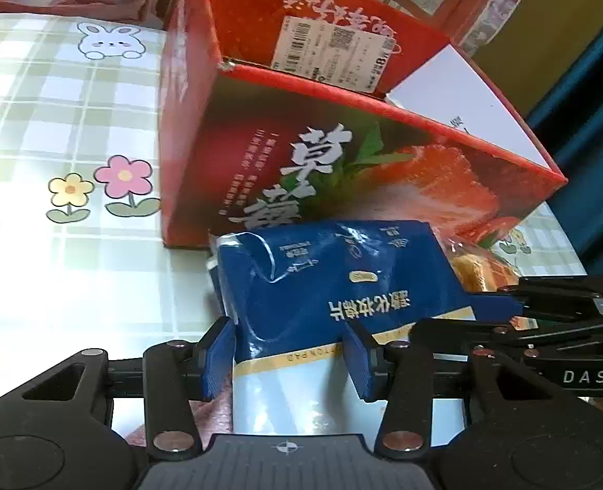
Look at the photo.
(1) Tell me which of pixel (x=75, y=404) and pixel (x=528, y=50) sits nearer to the lens.
A. pixel (x=528, y=50) B. pixel (x=75, y=404)
Solution: B
(2) Any idea how far pixel (x=562, y=223) is from pixel (x=102, y=28)?
A. 1585mm B. 777mm
Solution: B
(3) Pixel (x=159, y=355) is less than 170mm from camera, true?
A. Yes B. No
Solution: A
(4) Camera-to-pixel (x=559, y=148) range?
A. 694mm B. 1413mm C. 991mm
Solution: A
(5) what is distance of pixel (x=139, y=164) to the camera
A. 246mm B. 173mm C. 348mm
Solution: A
